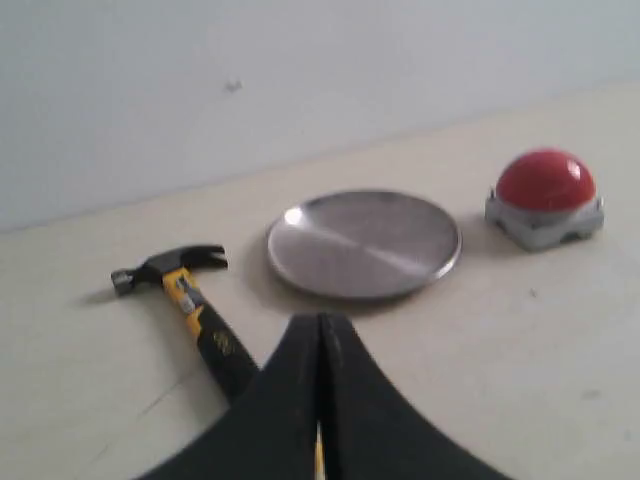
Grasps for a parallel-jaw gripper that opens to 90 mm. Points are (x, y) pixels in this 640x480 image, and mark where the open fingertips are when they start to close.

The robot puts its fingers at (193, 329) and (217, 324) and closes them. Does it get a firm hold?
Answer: No

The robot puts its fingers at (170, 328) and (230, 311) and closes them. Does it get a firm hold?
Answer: Yes

